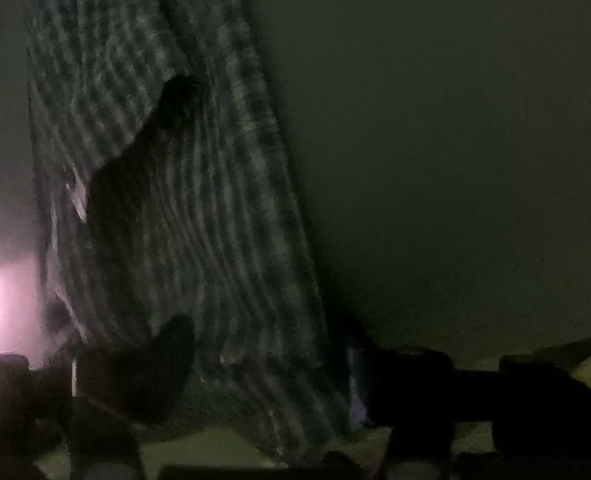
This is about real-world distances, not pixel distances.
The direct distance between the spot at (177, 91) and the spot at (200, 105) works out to 0.016 metres.
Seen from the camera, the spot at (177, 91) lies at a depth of 0.181 metres.
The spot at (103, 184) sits 0.193 metres from the camera.
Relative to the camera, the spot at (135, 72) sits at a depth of 0.184 metres.
